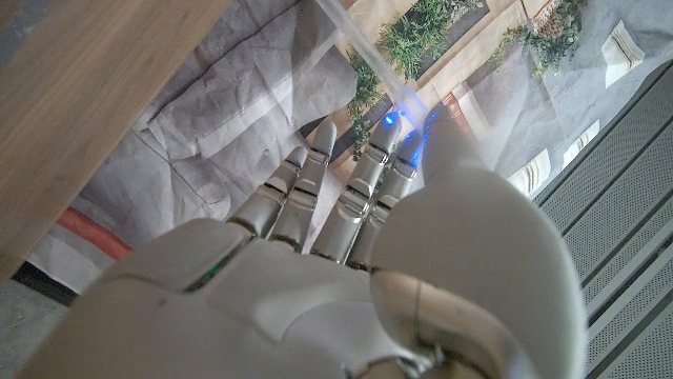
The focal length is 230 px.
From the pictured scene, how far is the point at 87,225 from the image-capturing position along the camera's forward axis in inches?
18.57

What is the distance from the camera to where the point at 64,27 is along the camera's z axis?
0.220 meters

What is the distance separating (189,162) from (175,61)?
0.170 meters

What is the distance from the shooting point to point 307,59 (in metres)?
0.478

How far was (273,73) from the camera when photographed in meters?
0.479

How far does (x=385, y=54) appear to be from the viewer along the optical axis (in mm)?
483

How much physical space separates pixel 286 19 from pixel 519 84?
1.814ft

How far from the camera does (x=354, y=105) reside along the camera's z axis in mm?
496

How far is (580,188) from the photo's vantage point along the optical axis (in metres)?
1.294

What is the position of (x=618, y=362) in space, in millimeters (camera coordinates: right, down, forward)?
(1016, 557, 854)

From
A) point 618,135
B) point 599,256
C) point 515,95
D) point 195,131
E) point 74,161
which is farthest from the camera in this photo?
point 618,135

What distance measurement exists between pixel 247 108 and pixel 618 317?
1483 mm

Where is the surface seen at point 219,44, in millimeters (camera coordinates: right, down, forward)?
(-228, -265, 439)

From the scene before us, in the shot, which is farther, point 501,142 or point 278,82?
point 501,142

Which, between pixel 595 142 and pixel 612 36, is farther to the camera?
pixel 595 142

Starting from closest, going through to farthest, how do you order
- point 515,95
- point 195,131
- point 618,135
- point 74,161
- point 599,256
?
point 74,161
point 195,131
point 515,95
point 599,256
point 618,135

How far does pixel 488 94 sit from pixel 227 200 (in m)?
0.639

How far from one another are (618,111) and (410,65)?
0.651 m

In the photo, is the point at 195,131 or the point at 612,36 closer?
the point at 195,131

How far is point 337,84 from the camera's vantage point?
485 millimetres

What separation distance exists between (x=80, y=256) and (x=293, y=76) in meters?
0.557

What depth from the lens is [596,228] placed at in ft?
3.722

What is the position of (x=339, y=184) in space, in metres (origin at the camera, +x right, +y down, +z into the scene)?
(-0.004, -0.029, 0.576)
